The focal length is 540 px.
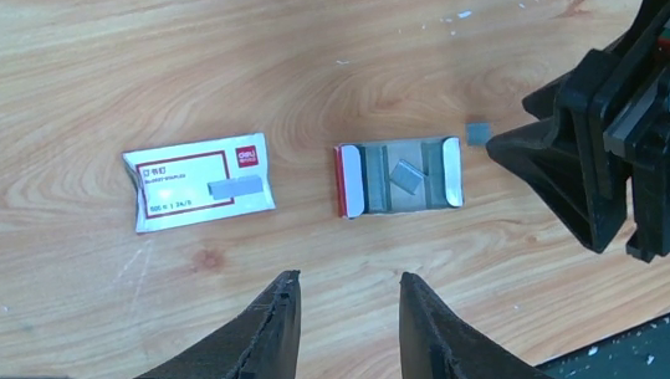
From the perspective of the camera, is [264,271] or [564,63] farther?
[564,63]

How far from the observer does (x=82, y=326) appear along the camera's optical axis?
0.851 feet

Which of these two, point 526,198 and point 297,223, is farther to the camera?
point 526,198

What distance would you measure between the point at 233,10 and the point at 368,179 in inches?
4.39

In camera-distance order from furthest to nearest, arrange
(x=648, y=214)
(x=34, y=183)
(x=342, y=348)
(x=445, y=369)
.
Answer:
(x=342, y=348), (x=34, y=183), (x=648, y=214), (x=445, y=369)

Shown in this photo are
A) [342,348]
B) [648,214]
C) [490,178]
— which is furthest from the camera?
[490,178]

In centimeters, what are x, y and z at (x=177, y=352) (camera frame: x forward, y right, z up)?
(26.9, -7.9, -8.2)

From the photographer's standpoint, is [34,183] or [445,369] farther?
[34,183]

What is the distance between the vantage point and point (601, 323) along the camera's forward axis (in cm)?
32.4

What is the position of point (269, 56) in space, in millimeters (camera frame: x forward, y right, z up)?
(285, -34, 69)

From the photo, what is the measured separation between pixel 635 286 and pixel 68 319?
0.327 meters

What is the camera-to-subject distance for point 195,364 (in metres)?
0.082

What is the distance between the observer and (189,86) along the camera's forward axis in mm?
275

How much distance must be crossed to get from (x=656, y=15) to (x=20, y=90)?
267 millimetres

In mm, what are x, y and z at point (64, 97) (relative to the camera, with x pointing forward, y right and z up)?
(263, -129, 44)

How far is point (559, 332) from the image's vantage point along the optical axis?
12.49 inches

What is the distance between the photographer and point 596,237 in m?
0.223

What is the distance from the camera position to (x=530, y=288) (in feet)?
1.029

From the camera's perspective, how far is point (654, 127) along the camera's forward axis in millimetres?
155

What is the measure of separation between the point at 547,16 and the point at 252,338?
300 mm

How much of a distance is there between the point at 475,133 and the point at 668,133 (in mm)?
156

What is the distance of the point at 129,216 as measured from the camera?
0.266 metres

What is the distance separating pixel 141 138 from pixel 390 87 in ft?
0.438
